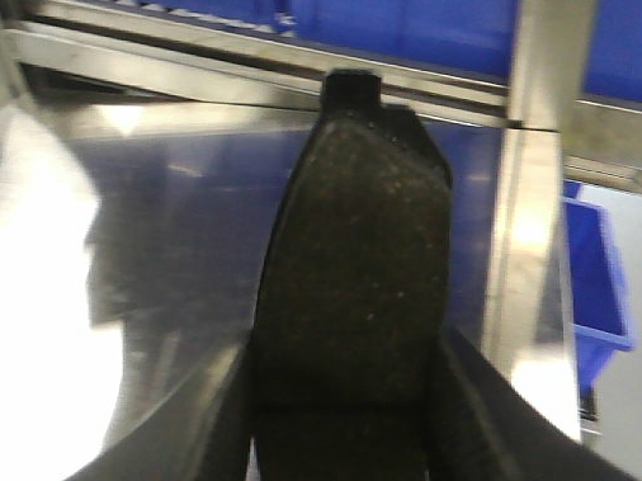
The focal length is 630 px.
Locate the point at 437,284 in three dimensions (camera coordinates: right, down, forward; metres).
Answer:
(0.020, 0.008, 0.109)

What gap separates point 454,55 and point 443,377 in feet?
2.113

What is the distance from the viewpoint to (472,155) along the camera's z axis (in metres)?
0.593

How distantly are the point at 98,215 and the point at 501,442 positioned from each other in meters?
0.509

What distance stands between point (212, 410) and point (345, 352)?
0.034 metres

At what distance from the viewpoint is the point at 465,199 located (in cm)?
53.9

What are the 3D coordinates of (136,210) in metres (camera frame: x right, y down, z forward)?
(-0.158, -0.026, 0.543)

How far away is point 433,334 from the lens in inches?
4.60

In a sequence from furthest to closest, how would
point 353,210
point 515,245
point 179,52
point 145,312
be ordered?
point 179,52 → point 515,245 → point 145,312 → point 353,210

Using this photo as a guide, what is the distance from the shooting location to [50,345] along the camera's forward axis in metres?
0.428

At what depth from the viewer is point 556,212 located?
0.522 metres

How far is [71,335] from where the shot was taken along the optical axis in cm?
43.5

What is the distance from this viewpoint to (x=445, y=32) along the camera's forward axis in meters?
0.682

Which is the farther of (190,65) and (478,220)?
(190,65)

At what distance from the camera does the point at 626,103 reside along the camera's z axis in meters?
0.656

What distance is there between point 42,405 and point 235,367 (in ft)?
1.096

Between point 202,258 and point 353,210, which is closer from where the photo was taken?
point 353,210

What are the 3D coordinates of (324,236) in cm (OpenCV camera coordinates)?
(0.1, -0.1, 11.1)

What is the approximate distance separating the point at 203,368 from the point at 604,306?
1031 millimetres

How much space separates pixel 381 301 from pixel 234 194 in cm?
45.6

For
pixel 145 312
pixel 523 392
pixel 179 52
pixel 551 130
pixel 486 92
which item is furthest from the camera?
pixel 179 52

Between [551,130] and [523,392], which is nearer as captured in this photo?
[523,392]

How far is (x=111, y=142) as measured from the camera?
63.4 cm
